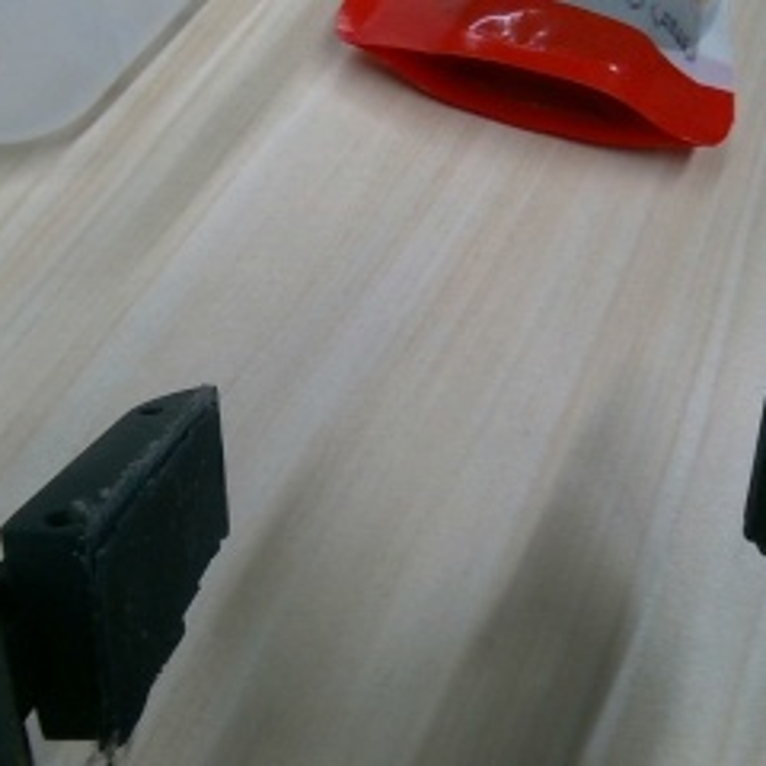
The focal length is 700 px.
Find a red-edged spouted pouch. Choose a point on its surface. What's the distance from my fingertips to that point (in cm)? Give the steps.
Where the fingertips would meet: pixel (487, 429), depth ≈ 11.4 cm
Red-edged spouted pouch: pixel (588, 71), depth ≈ 14.7 cm
Ahead = object depth − fingertip depth = 14.7 − 11.4 = 3.3 cm
Right of the fingertips ≈ 2.5 cm
Down from the fingertips ≈ -7.4 cm
Straight-line distance = √(ahead² + right² + down²) = √(3.3² + 2.5² + (-7.4)²) = 8.5 cm
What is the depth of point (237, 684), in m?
0.110
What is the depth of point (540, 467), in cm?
12.9
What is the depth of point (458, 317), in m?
0.140
